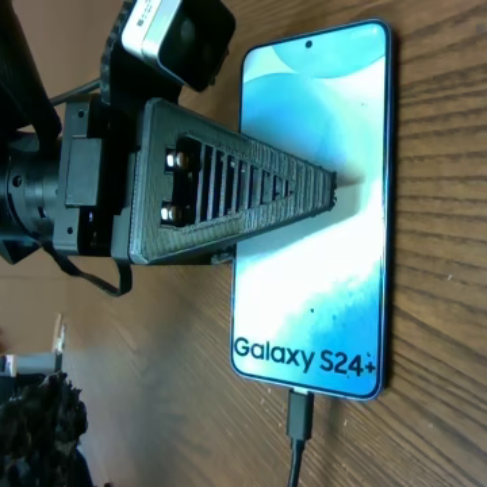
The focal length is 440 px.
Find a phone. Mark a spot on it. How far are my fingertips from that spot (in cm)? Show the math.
Where the fingertips would meet: pixel (298, 402), depth ≈ 9.5 cm
Phone: pixel (317, 85), depth ≈ 19.9 cm
Forward = object depth - fingertip depth = 19.9 - 9.5 = 10.4 cm
Right of the fingertips ≈ 0.8 cm
Down from the fingertips ≈ -10.6 cm
Total distance = √(forward² + right² + down²) = √(10.4² + 0.8² + (-10.6)²) = 14.9 cm
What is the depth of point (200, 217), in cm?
17.4
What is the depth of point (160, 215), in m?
0.170
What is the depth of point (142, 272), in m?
0.448
